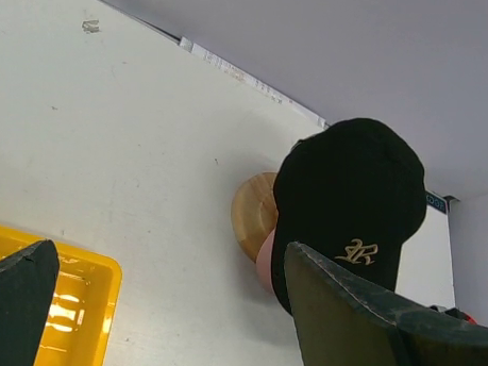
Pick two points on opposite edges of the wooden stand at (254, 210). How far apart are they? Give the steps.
True size ≈ 13.6 cm
Edge pixels: (254, 176), (254, 262)
Apparent size = 262 - 176 = 86 px
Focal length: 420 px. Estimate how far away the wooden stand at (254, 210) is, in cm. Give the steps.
Depth = focal length × true size / apparent size = 420 × 13.6 / 86 = 66.4 cm
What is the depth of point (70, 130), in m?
0.541
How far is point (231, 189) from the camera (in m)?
0.639
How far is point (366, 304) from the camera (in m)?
0.088
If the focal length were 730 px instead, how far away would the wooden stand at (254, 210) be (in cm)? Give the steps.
Depth = focal length × true size / apparent size = 730 × 13.6 / 86 = 115.4 cm
